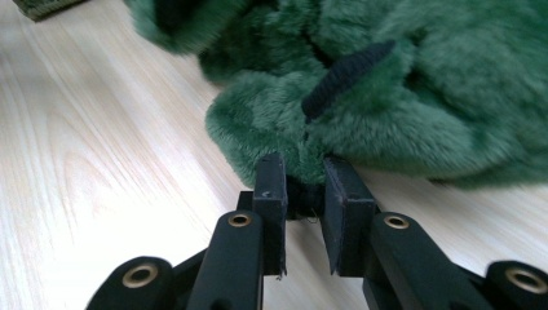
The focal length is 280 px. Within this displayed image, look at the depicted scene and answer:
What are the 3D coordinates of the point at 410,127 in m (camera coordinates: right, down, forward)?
(0.045, -0.009, 0.091)

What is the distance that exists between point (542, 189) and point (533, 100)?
2.38 inches

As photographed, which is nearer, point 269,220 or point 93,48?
point 269,220

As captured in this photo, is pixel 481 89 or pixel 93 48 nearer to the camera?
pixel 481 89

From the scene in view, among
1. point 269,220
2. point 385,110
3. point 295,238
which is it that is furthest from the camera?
point 295,238

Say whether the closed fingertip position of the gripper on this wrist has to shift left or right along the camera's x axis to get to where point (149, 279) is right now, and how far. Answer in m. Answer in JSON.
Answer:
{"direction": "left", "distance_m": 0.033}

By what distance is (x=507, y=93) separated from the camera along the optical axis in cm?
8.7

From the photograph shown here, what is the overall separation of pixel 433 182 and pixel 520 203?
0.111 feet

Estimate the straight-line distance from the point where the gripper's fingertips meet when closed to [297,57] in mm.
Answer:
56

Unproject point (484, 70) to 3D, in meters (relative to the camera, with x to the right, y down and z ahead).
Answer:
(0.068, -0.027, 0.090)

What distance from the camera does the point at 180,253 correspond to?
0.396 ft

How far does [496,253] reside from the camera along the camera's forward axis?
0.355 feet

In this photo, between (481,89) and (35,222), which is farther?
(35,222)

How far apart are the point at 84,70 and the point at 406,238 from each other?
225mm

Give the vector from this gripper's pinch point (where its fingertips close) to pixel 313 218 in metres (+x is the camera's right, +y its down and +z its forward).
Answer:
(0.008, 0.021, 0.010)

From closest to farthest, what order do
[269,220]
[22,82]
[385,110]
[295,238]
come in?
[269,220] → [385,110] → [295,238] → [22,82]

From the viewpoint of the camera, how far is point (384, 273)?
64 mm

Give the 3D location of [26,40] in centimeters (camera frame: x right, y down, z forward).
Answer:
(-19.8, -9.2, 22.4)

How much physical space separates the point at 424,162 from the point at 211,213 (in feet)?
0.295

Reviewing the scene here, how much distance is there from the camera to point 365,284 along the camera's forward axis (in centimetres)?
7.1

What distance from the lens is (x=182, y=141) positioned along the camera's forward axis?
153 mm

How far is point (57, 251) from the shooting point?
0.128 meters

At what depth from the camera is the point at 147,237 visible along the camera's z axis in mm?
127

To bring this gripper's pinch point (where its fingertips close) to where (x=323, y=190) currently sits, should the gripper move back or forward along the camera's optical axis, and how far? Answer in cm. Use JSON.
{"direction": "back", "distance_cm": 2.3}

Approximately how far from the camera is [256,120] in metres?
0.108

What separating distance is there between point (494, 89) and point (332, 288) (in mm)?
89

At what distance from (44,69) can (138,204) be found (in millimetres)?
149
